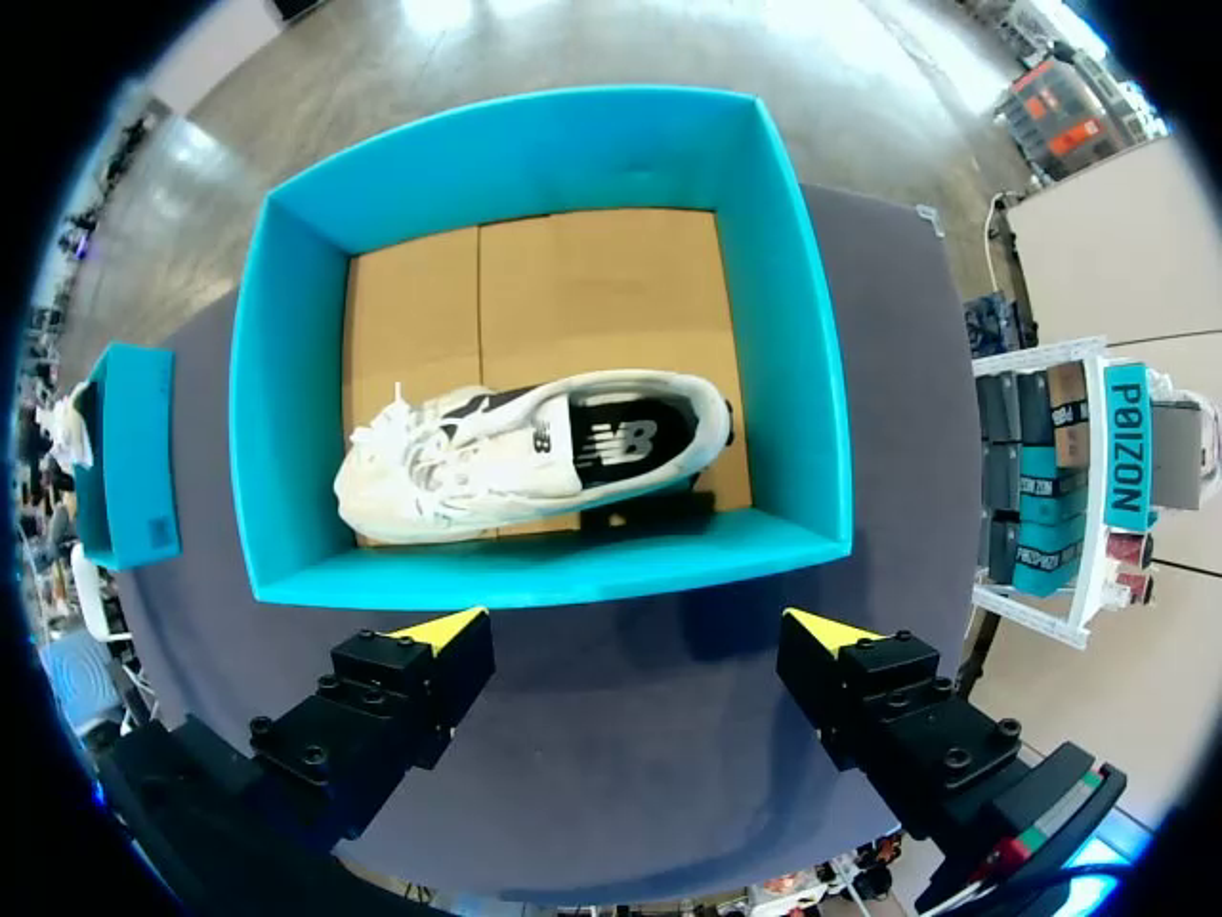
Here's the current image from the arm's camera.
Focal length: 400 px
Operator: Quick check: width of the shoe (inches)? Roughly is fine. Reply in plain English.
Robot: That'd be about 3 inches.
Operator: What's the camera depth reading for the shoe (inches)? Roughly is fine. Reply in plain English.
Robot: Its depth is about 9 inches.
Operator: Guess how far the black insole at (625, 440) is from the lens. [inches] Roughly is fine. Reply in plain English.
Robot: That's 11 inches.
